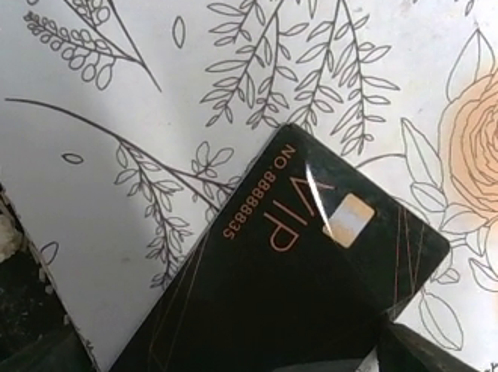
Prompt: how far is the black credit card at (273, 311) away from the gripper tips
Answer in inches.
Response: 0.6 in

